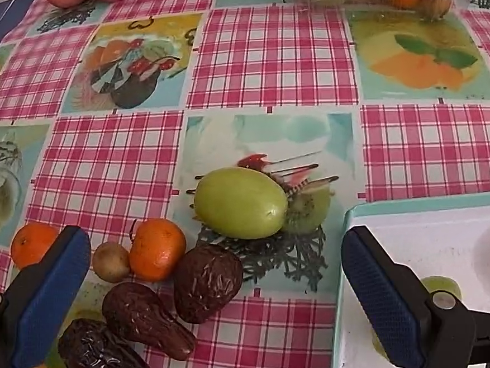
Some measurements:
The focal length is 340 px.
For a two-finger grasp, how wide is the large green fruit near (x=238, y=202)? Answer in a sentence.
A grasp on the large green fruit near (x=238, y=202) requires a jaw opening of about 4.9 cm.

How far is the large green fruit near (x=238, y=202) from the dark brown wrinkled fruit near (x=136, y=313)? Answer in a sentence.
From the large green fruit near (x=238, y=202) to the dark brown wrinkled fruit near (x=136, y=313) it is 7.9 cm.

